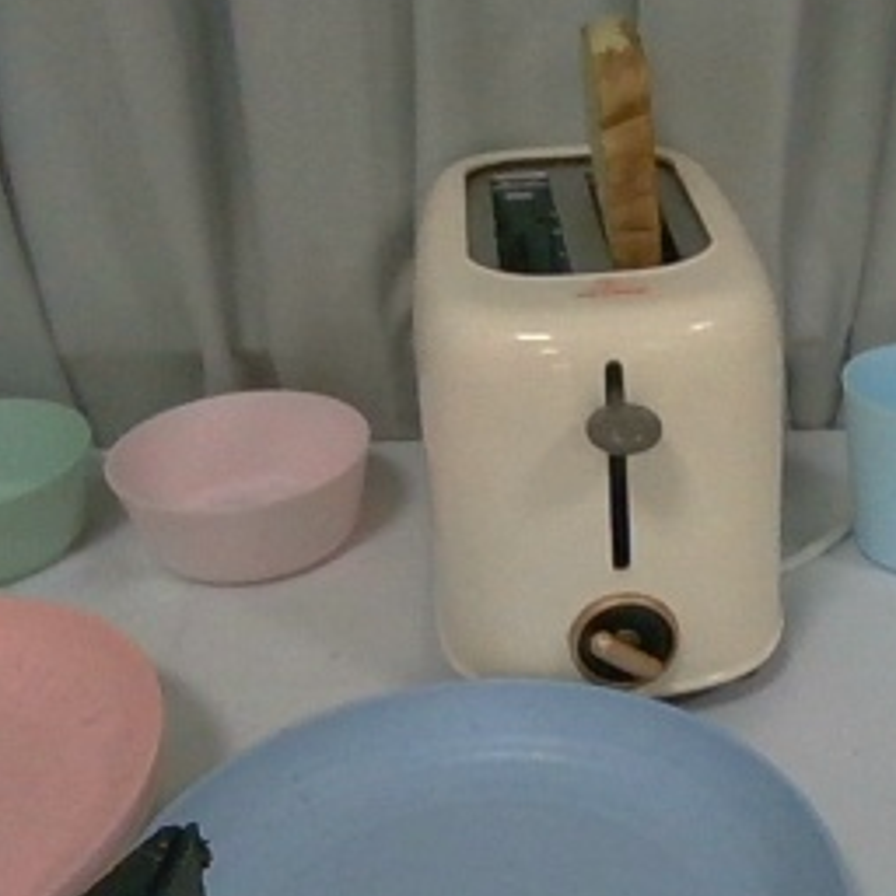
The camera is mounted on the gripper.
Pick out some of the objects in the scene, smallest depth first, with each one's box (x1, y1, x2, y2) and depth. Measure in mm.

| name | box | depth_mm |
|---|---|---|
| cream toaster | [413, 147, 784, 696] | 448 |
| bread slice | [584, 18, 662, 270] | 506 |
| pink bowl | [105, 392, 371, 584] | 686 |

